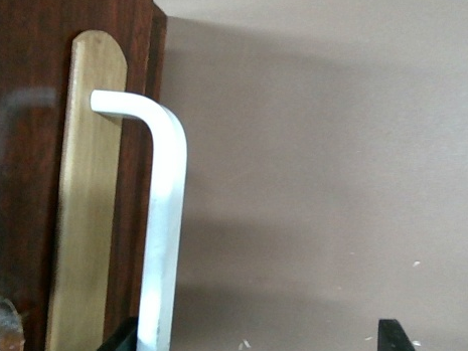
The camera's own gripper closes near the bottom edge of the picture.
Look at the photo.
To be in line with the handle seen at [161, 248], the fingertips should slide 0.03 metres to the left.
